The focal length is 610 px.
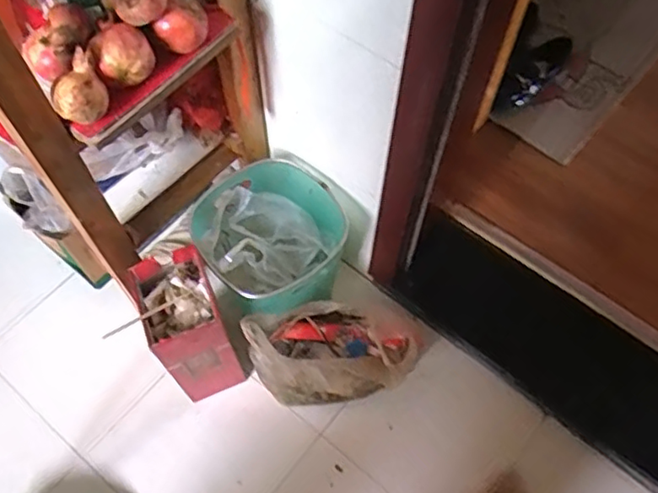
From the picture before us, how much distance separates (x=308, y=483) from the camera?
107.0cm

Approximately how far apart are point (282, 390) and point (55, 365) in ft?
1.63

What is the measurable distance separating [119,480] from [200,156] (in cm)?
58.6

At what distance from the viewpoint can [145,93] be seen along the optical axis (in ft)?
2.36

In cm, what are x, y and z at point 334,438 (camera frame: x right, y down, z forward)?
(1.0, 34.6, 110.3)

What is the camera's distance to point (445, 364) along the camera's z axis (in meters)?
1.14

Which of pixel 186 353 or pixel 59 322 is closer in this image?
pixel 186 353

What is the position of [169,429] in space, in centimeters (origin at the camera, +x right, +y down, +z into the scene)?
(-29.2, 33.4, 111.7)

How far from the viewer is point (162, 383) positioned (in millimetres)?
1149

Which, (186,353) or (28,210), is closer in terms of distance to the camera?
(186,353)

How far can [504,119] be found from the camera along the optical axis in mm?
1321

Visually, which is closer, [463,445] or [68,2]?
[68,2]

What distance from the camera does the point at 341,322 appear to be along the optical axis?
109.4cm

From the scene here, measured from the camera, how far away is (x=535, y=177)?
130.8cm

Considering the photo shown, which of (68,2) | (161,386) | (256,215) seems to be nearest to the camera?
(68,2)

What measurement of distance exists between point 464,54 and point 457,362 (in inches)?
24.95

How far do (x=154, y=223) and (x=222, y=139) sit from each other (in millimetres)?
179

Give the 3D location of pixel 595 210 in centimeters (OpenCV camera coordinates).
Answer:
(56.2, -7.6, 129.1)

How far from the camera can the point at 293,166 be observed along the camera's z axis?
1024 millimetres

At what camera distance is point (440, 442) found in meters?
1.10

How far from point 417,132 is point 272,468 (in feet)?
2.14

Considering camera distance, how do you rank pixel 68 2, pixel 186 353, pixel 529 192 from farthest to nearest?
pixel 529 192, pixel 186 353, pixel 68 2

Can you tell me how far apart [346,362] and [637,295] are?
1.997 feet
